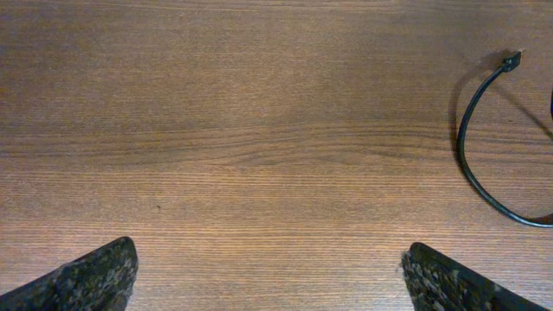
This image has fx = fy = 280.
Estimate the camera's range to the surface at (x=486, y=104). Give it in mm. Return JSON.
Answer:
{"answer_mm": 278}
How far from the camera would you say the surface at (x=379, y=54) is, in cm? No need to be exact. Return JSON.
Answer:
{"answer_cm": 29}
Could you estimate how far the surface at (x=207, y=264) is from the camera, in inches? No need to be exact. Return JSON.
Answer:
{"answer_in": 9}
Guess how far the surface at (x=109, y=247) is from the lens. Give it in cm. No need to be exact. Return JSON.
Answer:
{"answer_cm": 8}
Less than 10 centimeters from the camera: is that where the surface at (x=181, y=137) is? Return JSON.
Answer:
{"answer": false}
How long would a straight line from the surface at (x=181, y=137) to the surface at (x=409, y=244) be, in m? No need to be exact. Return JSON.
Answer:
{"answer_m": 0.23}
